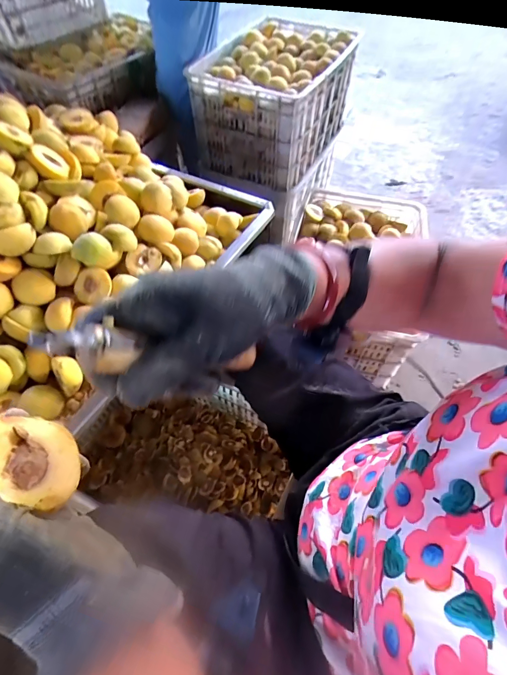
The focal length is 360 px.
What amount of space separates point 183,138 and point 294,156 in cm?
38.2

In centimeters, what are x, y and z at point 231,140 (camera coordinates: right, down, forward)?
(-6.6, -59.9, 109.2)

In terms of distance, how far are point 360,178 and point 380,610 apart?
6.908 feet

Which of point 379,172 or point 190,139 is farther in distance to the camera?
point 379,172

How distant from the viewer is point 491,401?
263 mm

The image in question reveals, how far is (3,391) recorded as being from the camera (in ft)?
1.799

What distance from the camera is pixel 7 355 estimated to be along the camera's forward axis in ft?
1.776

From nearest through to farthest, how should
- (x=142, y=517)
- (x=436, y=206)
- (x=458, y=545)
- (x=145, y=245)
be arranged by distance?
(x=458, y=545) < (x=142, y=517) < (x=145, y=245) < (x=436, y=206)

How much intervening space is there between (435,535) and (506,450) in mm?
81

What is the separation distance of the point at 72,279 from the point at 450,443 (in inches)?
22.35

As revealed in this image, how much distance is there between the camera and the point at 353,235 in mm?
1086

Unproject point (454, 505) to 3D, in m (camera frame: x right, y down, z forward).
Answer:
(0.147, 0.123, 0.263)

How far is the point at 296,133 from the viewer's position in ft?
3.390

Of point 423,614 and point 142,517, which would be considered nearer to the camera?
point 423,614

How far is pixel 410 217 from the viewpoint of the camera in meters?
1.208

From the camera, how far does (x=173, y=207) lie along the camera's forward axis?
68.9cm

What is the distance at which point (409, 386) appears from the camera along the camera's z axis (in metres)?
1.085

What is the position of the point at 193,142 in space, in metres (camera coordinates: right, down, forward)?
(-0.194, -0.632, 1.165)

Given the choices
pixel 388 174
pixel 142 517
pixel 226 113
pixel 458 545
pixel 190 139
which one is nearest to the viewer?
pixel 458 545

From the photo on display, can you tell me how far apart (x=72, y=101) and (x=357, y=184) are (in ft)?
4.825

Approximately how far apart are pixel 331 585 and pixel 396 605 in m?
0.119

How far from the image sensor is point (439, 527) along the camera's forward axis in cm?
25.9

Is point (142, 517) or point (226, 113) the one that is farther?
point (226, 113)
